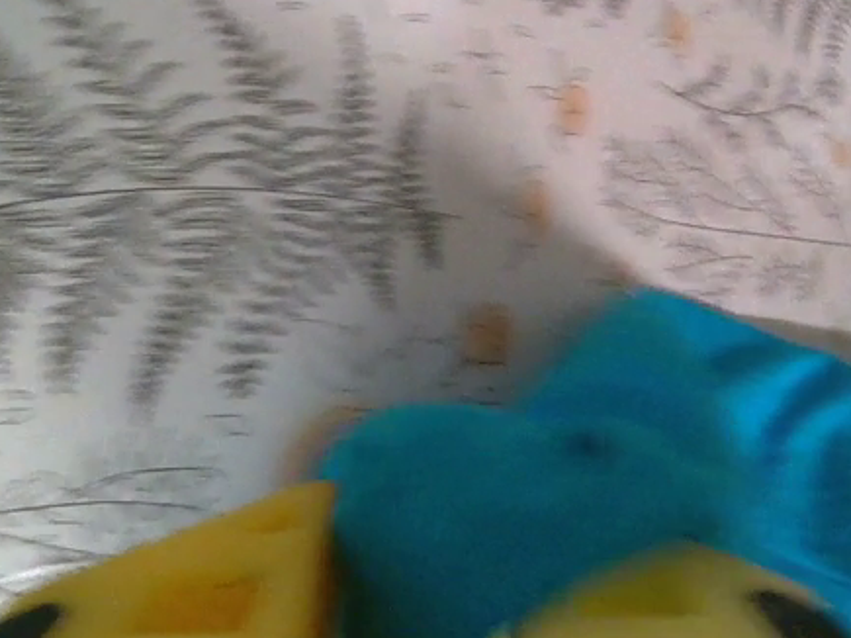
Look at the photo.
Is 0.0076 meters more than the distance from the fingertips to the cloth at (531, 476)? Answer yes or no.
no

